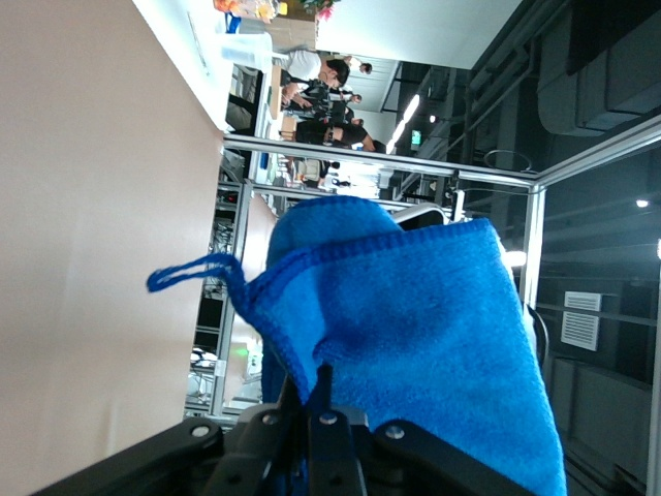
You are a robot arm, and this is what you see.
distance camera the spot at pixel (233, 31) Roughly 54.2 in.
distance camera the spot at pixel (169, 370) Roughly 46.9 in.
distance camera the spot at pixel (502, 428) Roughly 7.2 in.
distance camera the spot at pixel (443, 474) Roughly 3.7 in.
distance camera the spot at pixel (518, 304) Roughly 7.8 in.
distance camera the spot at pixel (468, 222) Roughly 7.7 in.
